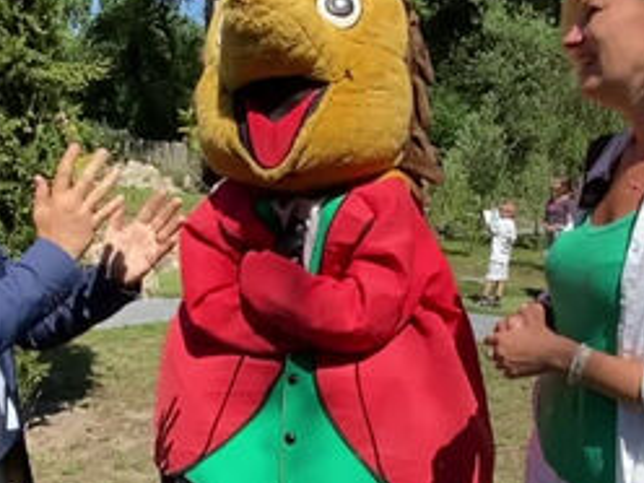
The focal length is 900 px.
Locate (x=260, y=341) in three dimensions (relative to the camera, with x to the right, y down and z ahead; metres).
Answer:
(-0.17, 0.27, 2.41)

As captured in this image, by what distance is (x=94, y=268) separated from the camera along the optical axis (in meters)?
2.36

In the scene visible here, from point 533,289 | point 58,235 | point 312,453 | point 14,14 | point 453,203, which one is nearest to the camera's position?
point 58,235

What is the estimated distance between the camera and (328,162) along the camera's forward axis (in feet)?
7.74

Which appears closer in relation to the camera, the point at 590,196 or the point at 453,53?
the point at 590,196

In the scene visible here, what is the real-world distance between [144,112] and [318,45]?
29.0m

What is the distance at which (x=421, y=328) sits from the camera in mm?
2443

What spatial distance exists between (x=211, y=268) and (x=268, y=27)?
0.65m

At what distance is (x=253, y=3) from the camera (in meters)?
2.28

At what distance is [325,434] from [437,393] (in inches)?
12.4

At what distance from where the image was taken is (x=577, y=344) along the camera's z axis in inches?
75.2

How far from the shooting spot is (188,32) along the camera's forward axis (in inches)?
1243

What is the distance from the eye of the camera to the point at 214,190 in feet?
8.83

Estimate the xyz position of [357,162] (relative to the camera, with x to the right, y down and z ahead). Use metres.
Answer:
(0.08, -0.20, 2.39)

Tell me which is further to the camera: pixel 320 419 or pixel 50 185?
pixel 320 419

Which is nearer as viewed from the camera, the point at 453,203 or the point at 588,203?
the point at 588,203

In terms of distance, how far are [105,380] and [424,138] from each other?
5492 millimetres

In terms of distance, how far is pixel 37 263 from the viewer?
1.83m

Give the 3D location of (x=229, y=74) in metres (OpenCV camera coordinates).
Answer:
(-0.25, -0.43, 2.40)

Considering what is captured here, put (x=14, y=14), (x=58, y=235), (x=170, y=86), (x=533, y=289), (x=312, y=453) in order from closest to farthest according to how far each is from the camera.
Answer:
(x=58, y=235)
(x=312, y=453)
(x=14, y=14)
(x=533, y=289)
(x=170, y=86)

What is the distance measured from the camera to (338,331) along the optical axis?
2246 mm

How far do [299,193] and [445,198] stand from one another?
60.6ft

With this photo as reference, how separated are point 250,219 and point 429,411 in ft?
2.34
